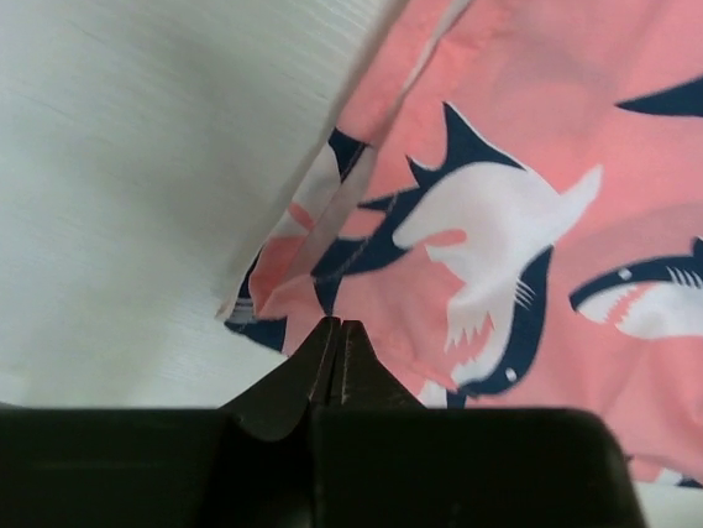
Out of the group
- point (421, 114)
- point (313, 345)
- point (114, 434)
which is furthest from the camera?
point (421, 114)

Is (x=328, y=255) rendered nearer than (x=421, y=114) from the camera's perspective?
No

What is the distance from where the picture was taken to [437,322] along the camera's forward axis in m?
0.20

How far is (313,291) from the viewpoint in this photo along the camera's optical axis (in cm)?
18.8

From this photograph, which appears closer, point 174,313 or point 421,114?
point 421,114

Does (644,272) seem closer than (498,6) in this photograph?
No

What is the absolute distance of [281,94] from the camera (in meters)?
0.14

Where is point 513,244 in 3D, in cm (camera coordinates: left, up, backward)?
(-5.9, 0.7, -17.7)

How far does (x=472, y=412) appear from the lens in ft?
0.11

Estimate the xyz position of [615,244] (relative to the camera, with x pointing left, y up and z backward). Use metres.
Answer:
(-0.101, 0.007, -0.182)

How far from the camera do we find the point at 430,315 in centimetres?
19.3

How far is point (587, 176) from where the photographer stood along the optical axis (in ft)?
0.53

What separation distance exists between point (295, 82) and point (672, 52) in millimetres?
108

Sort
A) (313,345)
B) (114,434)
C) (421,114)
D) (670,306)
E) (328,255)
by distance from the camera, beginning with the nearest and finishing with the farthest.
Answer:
(114,434), (313,345), (421,114), (328,255), (670,306)

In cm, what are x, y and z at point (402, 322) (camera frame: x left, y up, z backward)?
(-2.0, -2.3, -19.4)

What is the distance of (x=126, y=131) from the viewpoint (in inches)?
5.88

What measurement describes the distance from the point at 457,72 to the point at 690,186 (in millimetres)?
96

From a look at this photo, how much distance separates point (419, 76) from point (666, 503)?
415 millimetres

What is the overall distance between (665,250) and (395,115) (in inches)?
4.76

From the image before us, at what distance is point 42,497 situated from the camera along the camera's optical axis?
0.03 meters

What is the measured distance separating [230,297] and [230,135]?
0.237ft

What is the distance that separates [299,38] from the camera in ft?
0.44

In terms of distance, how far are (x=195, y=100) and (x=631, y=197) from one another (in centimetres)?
14.9
